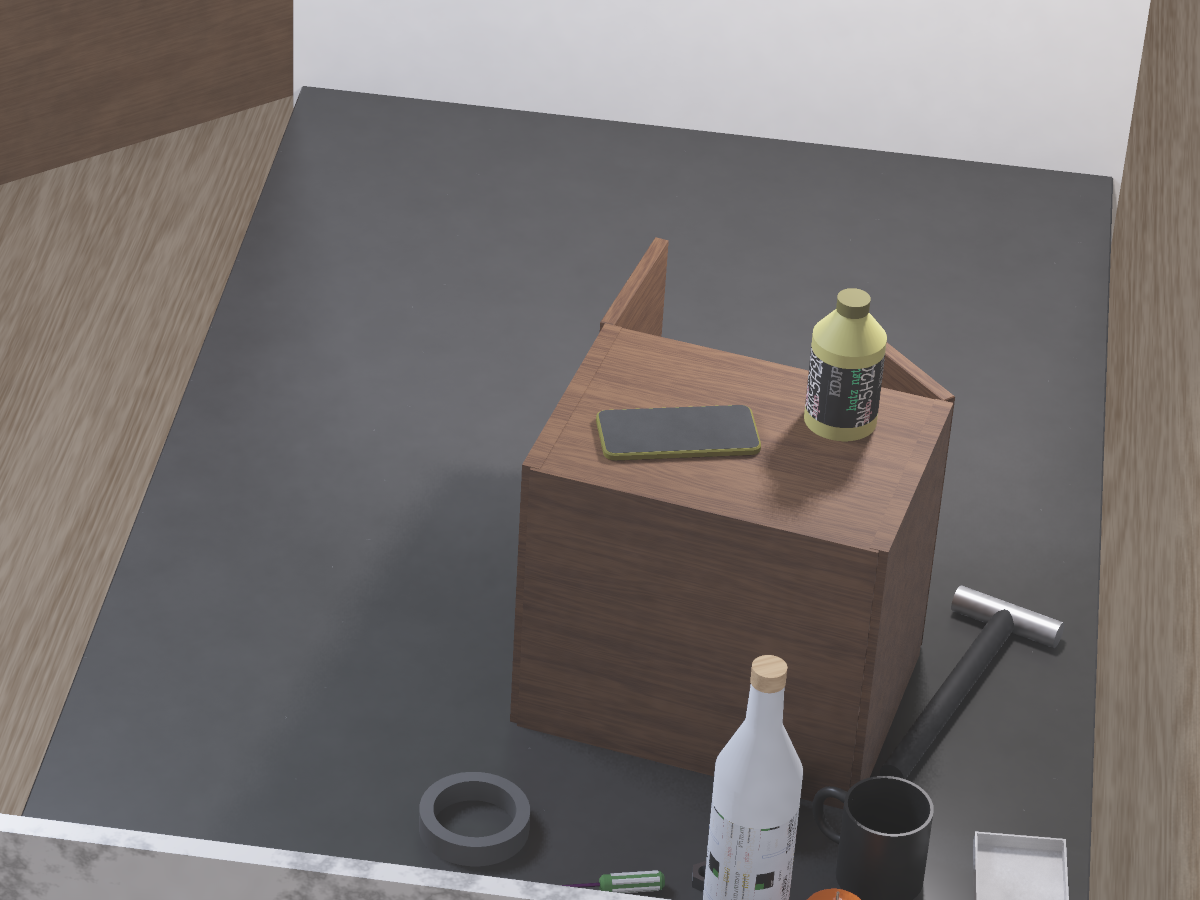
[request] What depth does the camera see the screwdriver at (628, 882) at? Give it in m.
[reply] 3.27 m
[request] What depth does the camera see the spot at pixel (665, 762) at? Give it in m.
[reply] 3.43 m
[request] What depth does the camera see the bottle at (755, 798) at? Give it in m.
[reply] 3.12 m
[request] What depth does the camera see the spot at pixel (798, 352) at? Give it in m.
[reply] 3.98 m
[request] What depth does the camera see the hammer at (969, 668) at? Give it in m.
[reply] 3.52 m
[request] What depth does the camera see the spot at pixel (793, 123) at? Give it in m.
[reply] 4.32 m
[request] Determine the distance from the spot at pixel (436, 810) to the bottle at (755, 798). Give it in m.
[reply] 0.37 m
